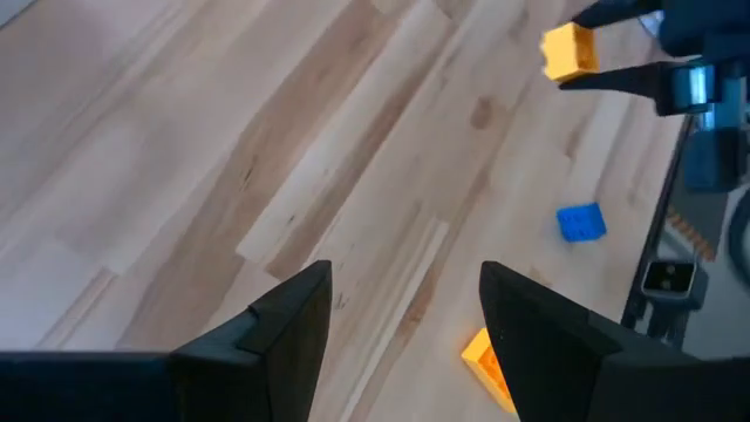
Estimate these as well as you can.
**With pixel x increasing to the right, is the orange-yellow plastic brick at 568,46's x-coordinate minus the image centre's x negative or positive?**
Positive

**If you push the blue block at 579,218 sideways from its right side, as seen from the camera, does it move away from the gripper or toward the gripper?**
Toward the gripper

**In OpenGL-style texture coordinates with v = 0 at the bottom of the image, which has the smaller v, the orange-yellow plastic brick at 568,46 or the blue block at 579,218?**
The blue block

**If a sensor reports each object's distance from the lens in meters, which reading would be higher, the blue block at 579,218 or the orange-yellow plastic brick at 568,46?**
The blue block

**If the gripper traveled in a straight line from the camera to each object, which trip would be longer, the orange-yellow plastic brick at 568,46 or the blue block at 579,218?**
The blue block

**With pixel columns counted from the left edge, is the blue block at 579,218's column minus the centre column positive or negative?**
Positive

